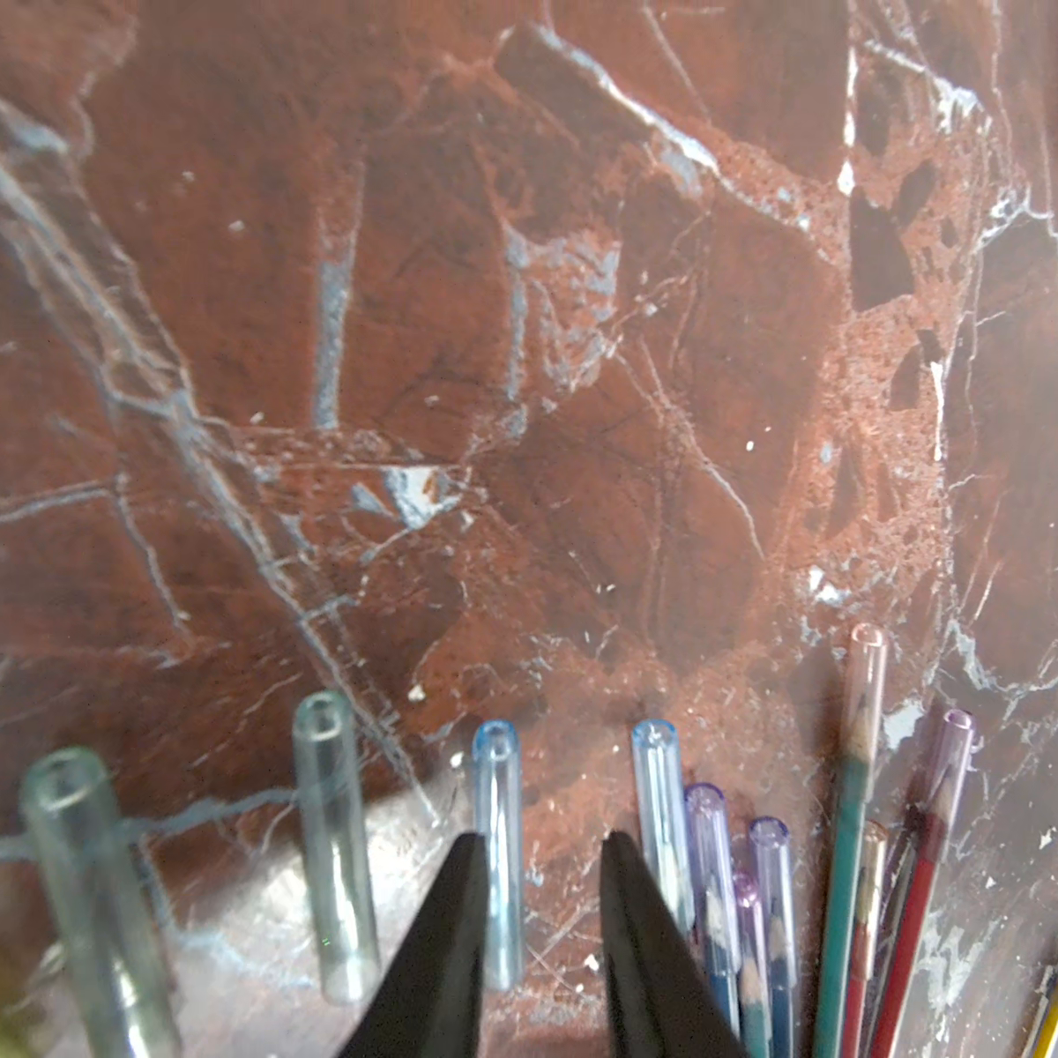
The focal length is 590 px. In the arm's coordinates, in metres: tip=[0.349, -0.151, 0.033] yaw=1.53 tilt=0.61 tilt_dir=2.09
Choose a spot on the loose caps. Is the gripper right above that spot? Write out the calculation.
Loose caps: at (331, 852)
Where the gripper would land: (490, 800)
Error right in the picture ≈ -0.028 m
Error up in the picture ≈ -0.001 m
Picture right, in the arm's axes = (cos(yaw), sin(yaw)) = (cos(1.53), sin(1.53)) = (0.041, 0.999)
Picture up, in the arm's axes = (-sin(yaw), cos(yaw)) = (-0.999, 0.041)
Move = error right × picture right + error up × picture up = -0.028 × (0.041, 0.999) + (-0.001) × (-0.999, 0.041) = (0.000, -0.028) m
New position = tip + move = (0.349, -0.151) + (0.000, -0.028) = (0.349, -0.179) m
Distance to move = √(0.000² + (-0.028)²) = 0.028 m
Lined up (within 0.02 m)? 0.028 ≥ 0.02, so no
